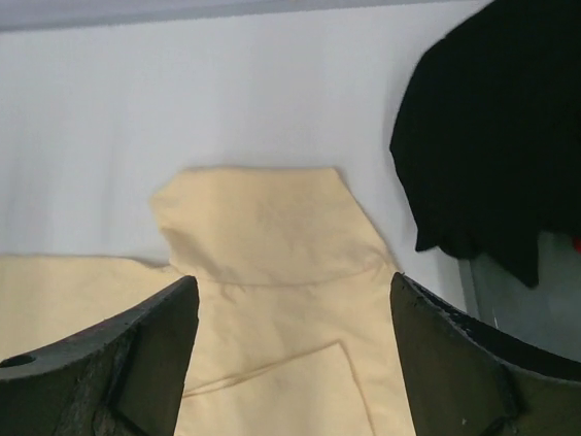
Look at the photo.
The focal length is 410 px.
1. How far are the spot at 276,215 and the spot at 273,304 from each other?
[A] 17.0 cm
[B] 8.9 cm
[B]
2. Camera-to-spot at 52,65 range?
[A] 52.8 cm
[B] 33.0 cm
[A]
3. Need depth of the spot at 76,64 from the camera.
[A] 51.9 cm
[B] 79.9 cm
[C] 123.1 cm
[D] 189.7 cm
[A]
4. How far from the camera would you say the spot at 276,215 is?
[A] 41.5 cm
[B] 29.0 cm
[A]
